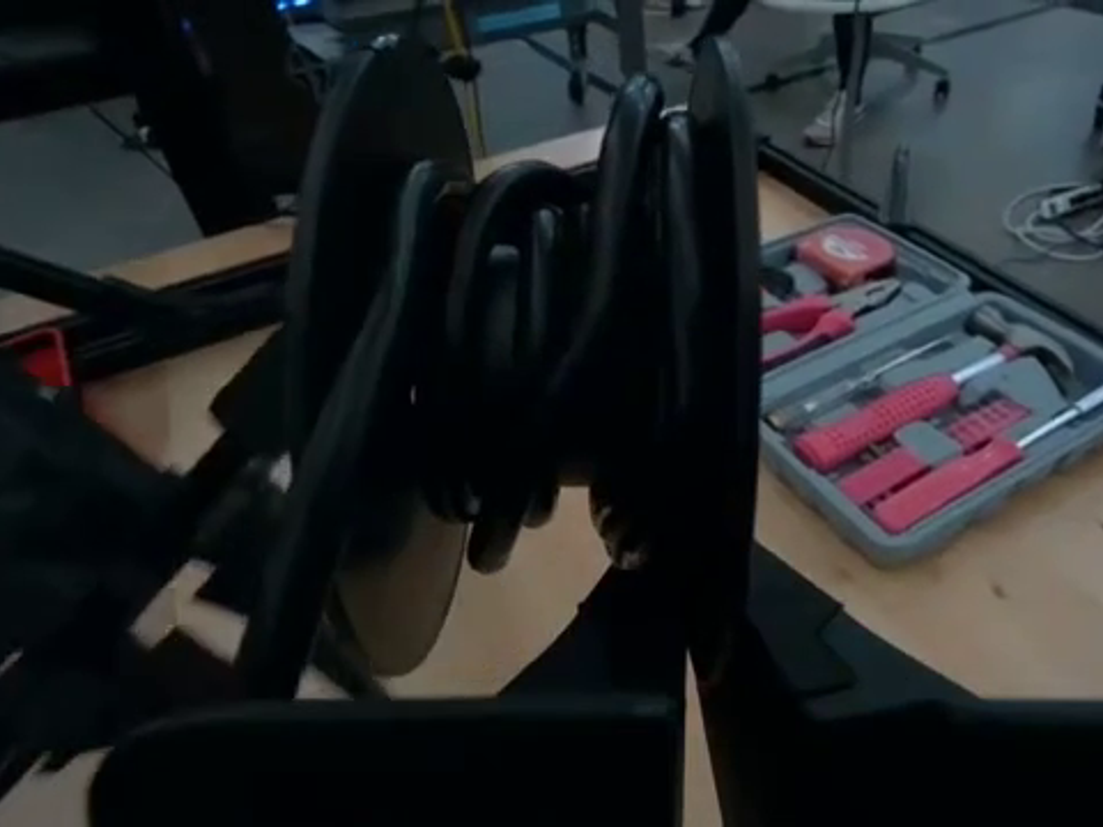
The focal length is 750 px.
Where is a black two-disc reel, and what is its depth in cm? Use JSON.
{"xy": [522, 308], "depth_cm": 9.4}
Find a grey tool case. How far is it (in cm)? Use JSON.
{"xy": [1021, 391], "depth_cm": 41.6}
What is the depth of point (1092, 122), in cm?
256.3
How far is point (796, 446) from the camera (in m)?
0.40
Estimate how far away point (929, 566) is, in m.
0.36
